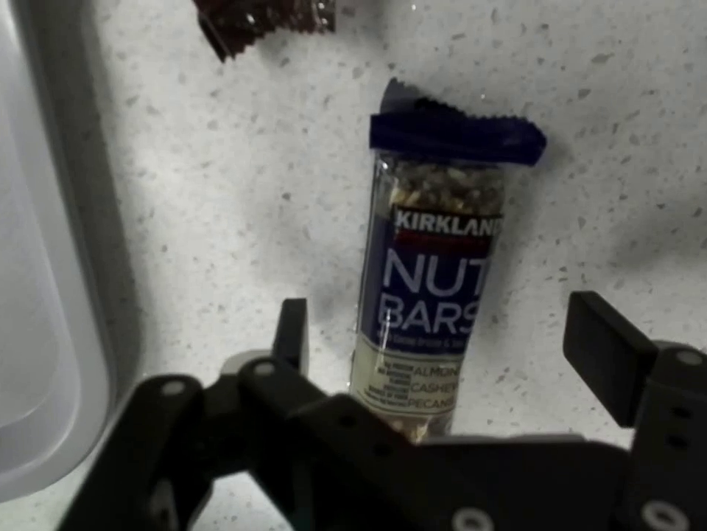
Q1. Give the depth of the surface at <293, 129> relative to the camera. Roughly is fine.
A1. 15 cm.

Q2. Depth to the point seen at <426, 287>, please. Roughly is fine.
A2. 15 cm.

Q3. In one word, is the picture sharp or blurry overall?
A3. Blurry

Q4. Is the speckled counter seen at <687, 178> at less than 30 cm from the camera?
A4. Yes.

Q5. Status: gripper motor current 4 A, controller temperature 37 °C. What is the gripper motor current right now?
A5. The gripper motor current is 4 A.

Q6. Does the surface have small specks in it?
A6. Yes, the pale surface is dotted with small specks.

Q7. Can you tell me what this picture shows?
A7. A wrapped snack bar lies on a pale speckled surface near black gripper fingers, with part of a translucent container on the left and a dark shiny wrapper at the top.

